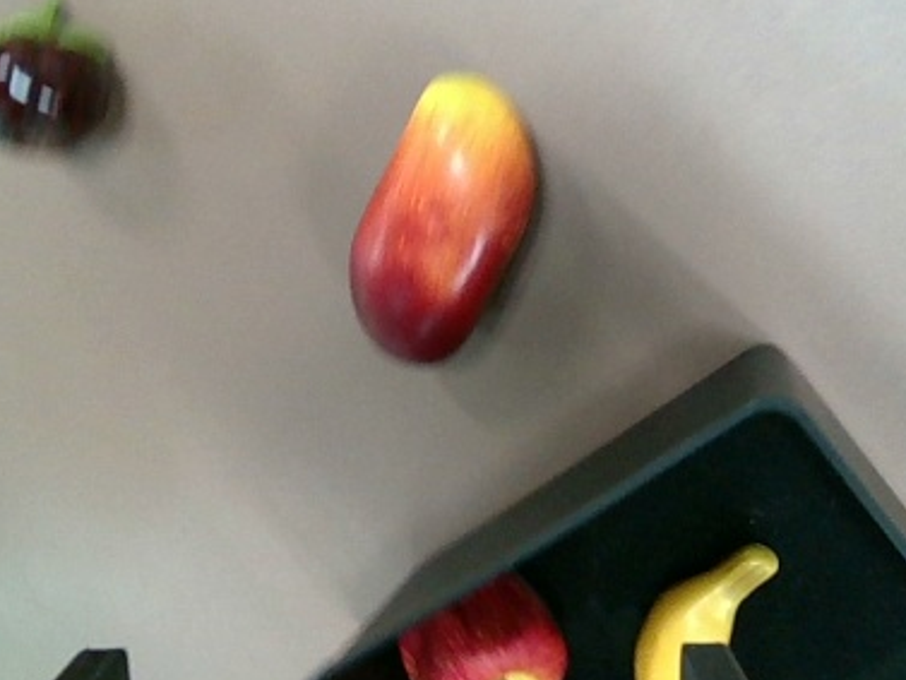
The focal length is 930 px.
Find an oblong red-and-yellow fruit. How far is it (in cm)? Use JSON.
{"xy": [448, 215], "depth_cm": 36.1}
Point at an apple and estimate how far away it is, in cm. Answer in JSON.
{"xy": [481, 657], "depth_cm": 40.5}
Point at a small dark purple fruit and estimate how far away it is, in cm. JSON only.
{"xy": [44, 92], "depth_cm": 41.4}
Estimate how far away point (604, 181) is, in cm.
39.6
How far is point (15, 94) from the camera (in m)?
0.413
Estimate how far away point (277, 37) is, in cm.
42.1
